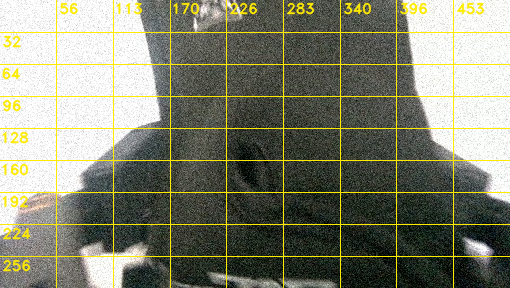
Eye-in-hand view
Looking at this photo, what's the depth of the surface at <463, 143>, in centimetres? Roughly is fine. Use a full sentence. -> In this image, the depth of the surface at <463, 143> is roughly 10cm.
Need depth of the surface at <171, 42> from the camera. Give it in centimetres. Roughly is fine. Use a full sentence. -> In this image, the depth of the surface at <171, 42> is roughly 11cm.
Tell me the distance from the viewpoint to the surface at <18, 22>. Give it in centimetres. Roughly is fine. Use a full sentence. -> Measured from the camera, the surface at <18, 22> is 12cm away.
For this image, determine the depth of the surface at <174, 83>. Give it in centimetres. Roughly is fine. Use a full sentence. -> The surface at <174, 83> sits 10cm from the camera.
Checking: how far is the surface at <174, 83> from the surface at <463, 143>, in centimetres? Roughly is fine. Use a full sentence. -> The straight-line distance between the surface at <174, 83> and the surface at <463, 143> is 11cm.
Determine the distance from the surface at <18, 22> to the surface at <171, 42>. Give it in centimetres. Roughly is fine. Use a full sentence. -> In the real scene, the surface at <18, 22> and the surface at <171, 42> are separated by 8cm, point to point.
